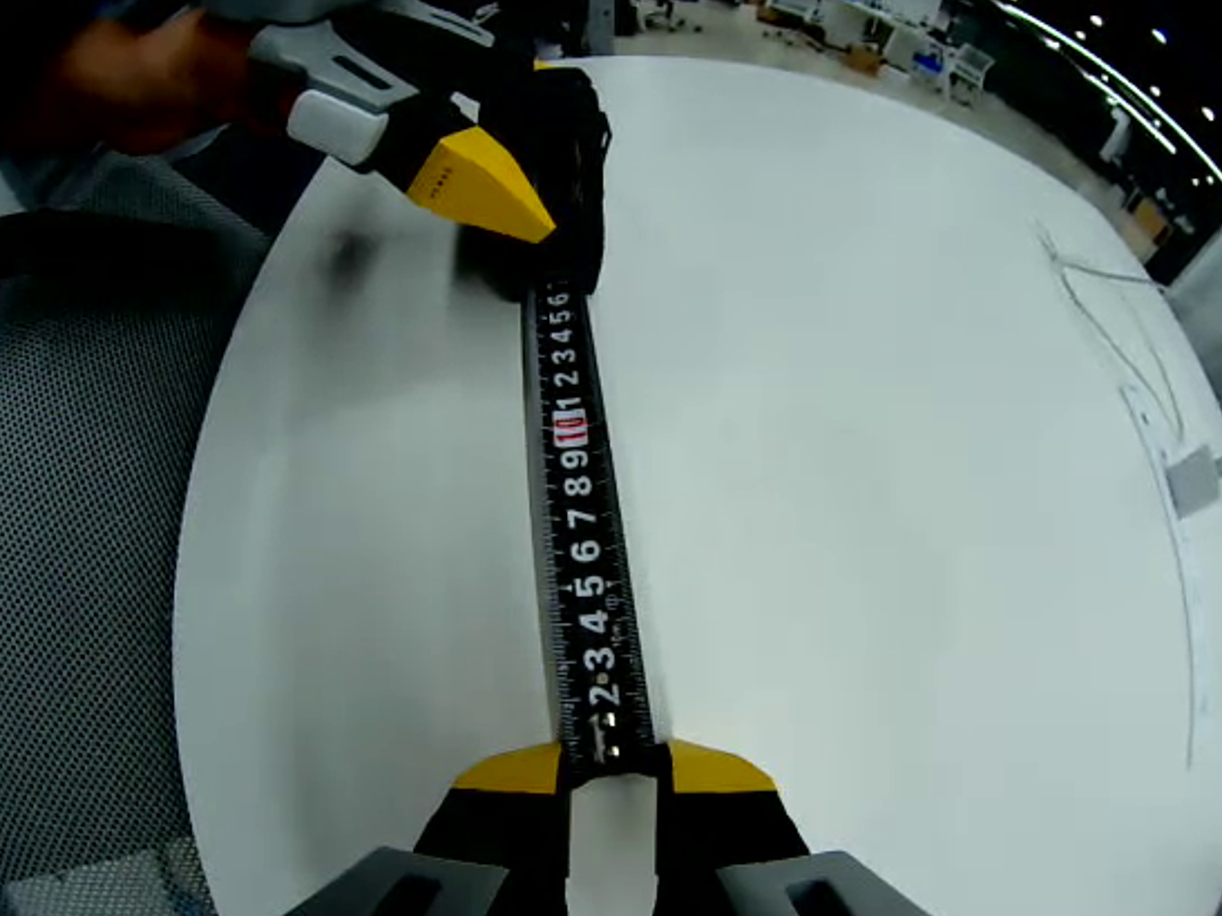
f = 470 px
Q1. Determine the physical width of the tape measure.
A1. 2.4 centimeters

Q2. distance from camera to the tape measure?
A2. 12.2 centimeters

